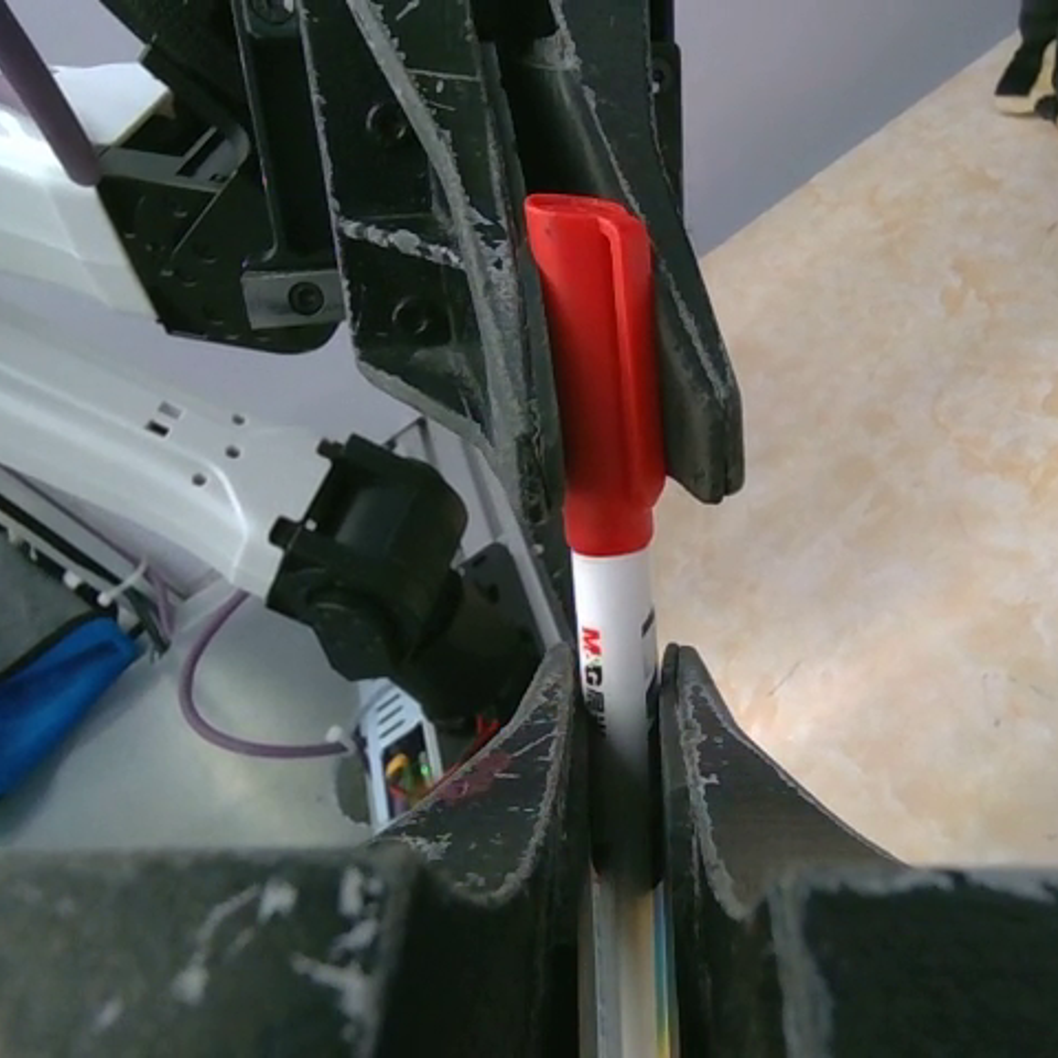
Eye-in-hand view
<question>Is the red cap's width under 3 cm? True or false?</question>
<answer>True</answer>
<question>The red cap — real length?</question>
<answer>4.0 cm</answer>
